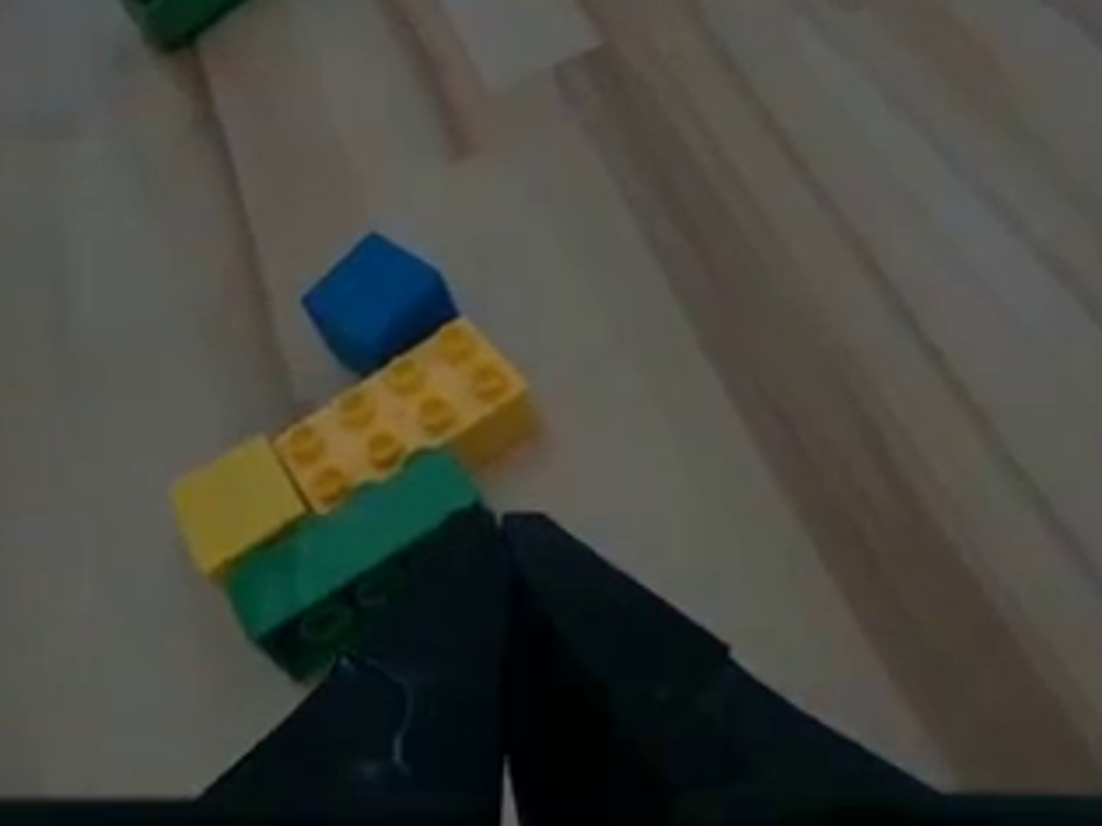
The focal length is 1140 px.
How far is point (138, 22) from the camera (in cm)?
45.4
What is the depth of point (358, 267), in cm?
32.0
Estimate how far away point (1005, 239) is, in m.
0.300
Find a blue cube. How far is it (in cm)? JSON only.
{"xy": [379, 306], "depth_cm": 31.1}
